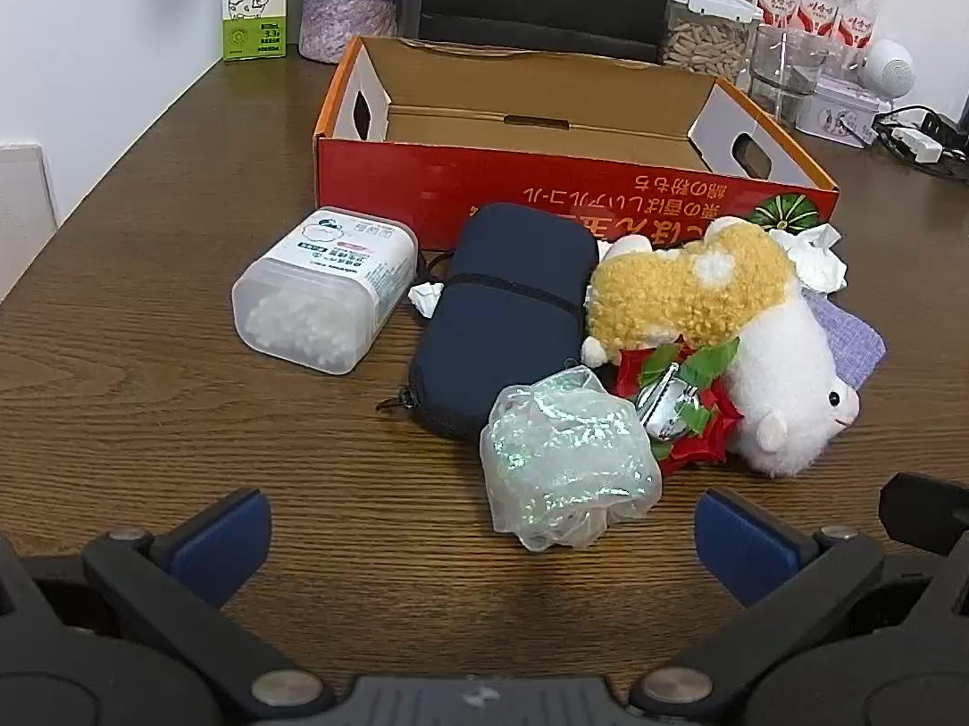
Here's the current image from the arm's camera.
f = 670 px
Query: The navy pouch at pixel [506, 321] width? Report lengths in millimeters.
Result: About 68 millimeters.
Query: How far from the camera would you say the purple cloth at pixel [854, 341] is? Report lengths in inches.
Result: About 12.8 inches.
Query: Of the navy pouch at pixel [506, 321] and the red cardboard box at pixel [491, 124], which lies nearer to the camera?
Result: The navy pouch.
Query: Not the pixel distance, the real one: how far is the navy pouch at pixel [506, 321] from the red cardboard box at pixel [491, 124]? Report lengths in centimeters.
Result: About 31.8 centimeters.
